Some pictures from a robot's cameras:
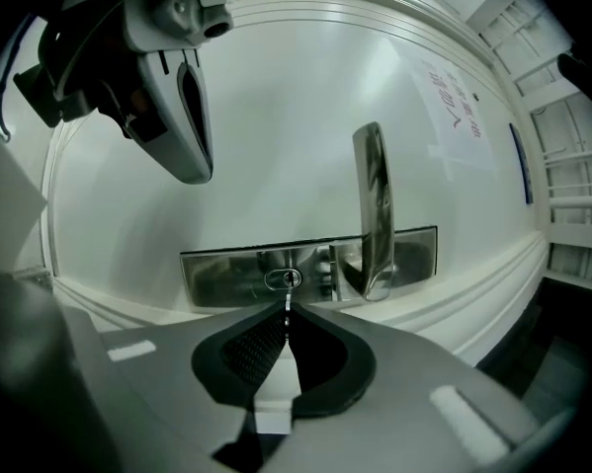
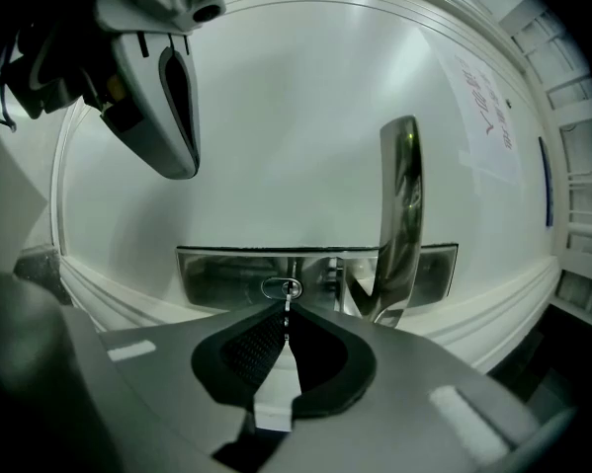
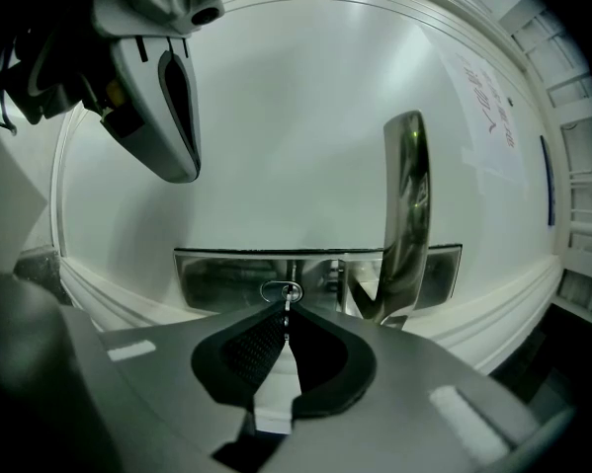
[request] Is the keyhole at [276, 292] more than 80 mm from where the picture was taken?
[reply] yes
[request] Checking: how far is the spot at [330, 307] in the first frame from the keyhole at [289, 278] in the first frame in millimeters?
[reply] 57 mm
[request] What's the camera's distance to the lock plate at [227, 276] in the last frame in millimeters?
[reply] 131 mm
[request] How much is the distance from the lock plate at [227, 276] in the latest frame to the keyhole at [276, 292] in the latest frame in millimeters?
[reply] 48 mm
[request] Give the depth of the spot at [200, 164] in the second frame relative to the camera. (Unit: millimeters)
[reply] 132 mm
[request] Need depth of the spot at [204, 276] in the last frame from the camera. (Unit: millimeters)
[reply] 135 mm
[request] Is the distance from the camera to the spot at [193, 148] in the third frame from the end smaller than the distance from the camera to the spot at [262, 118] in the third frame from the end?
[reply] yes
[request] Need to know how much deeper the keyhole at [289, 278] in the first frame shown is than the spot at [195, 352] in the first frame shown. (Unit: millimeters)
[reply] 107 mm
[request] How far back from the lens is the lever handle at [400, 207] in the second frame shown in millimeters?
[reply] 69 mm
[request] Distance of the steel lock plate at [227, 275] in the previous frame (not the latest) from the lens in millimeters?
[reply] 136 mm
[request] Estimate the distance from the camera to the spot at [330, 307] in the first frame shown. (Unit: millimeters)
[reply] 154 mm
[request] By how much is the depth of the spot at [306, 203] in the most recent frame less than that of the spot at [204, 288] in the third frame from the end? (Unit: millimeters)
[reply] 24 mm
